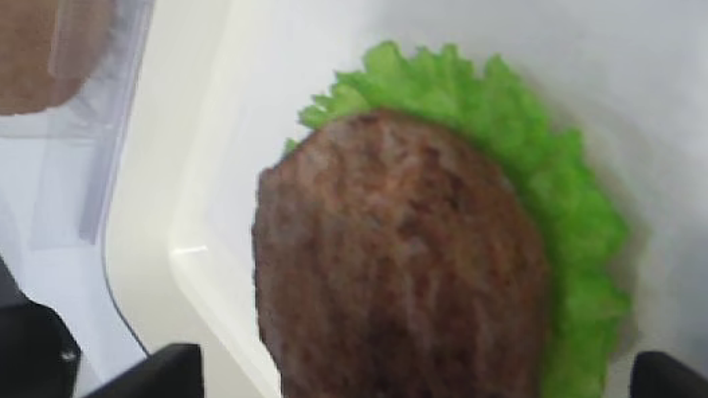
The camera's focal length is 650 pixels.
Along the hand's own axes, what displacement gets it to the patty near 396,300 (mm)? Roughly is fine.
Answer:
The fingertips need to go 6 millimetres to the left, 6 millimetres up and 21 millimetres forward.
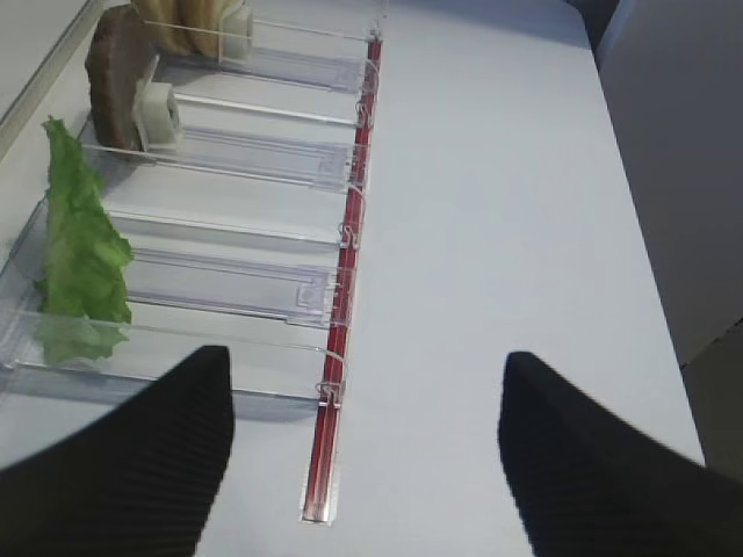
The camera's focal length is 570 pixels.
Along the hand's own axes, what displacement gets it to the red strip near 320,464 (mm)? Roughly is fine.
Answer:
The fingertips need to go 25 millimetres to the left, 126 millimetres down and 117 millimetres forward.
